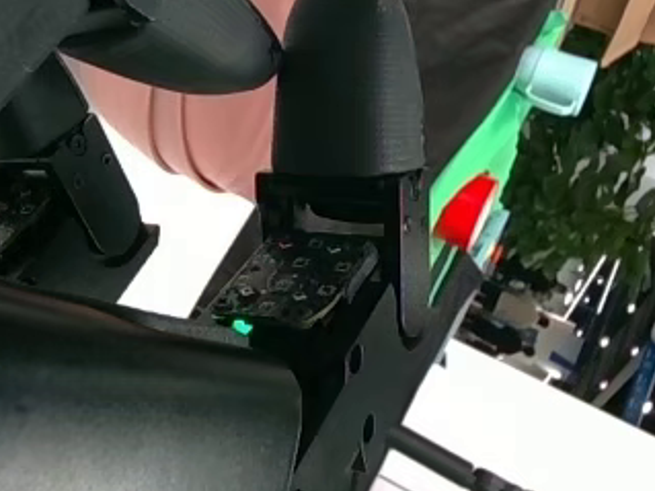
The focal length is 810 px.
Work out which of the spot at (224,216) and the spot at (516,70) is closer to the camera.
The spot at (224,216)
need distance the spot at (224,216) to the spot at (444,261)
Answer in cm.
~54.4 centimeters
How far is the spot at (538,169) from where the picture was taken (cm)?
~397.7 centimeters
